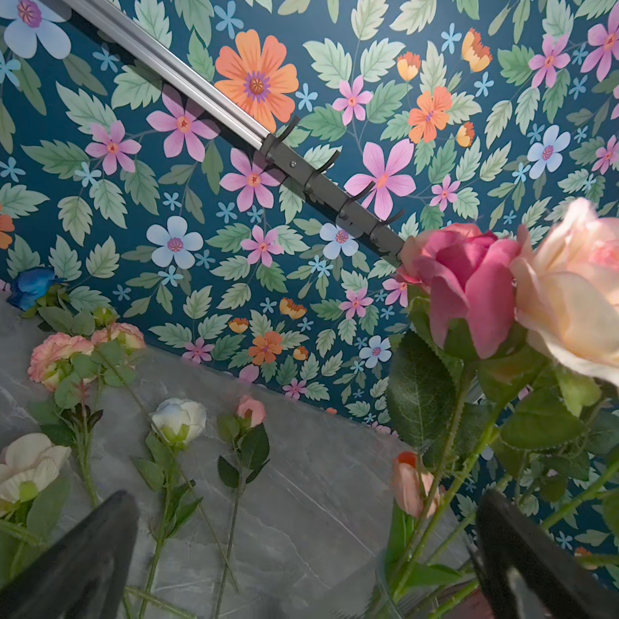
What's the approach-axis offset to the pink rose near <463, 283> from the fingertips? Reply in plain English.
Depth-wise, along the approach, the pink rose near <463, 283> lies in front of the fingers by 0.08 metres.
Should the TCP slide left or right to align with the pink rose near <463, 283>? Reply in plain English.
To bring the tool in line with the pink rose near <463, 283>, nudge it right.
